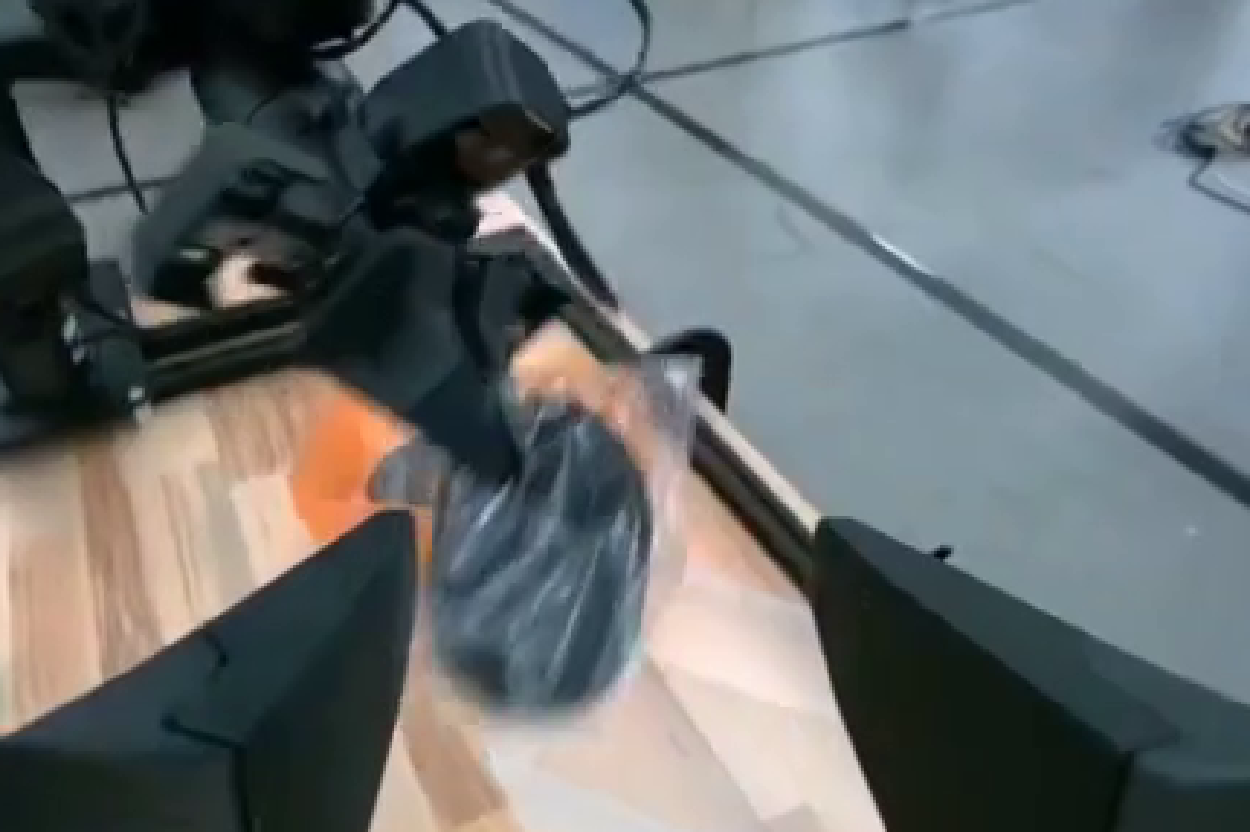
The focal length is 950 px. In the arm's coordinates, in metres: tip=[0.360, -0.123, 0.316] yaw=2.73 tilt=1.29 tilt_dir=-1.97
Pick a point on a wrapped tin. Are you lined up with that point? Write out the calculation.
Wrapped tin: pixel (540, 558)
Spot straight below the gripper: below the picture
Error right in the picture ≈ -0.012 m
Error up in the picture ≈ 0.127 m
Picture right, in the arm's axes = (cos(yaw), sin(yaw)) = (cos(2.73), sin(2.73)) = (-0.916, 0.400)
Picture up, in the arm's axes = (-sin(yaw), cos(yaw)) = (-0.400, -0.916)
Move = error right × picture right + error up × picture up = -0.012 × (-0.916, 0.400) + 0.127 × (-0.400, -0.916) = (-0.040, -0.121) m
Target = tip + move = (0.360, -0.123) + (-0.040, -0.121) = (0.320, -0.244) m
Distance to move = √((-0.040)² + (-0.121)²) = 0.127 m
Lined up (within 0.02 m)? 0.127 ≥ 0.02, so no
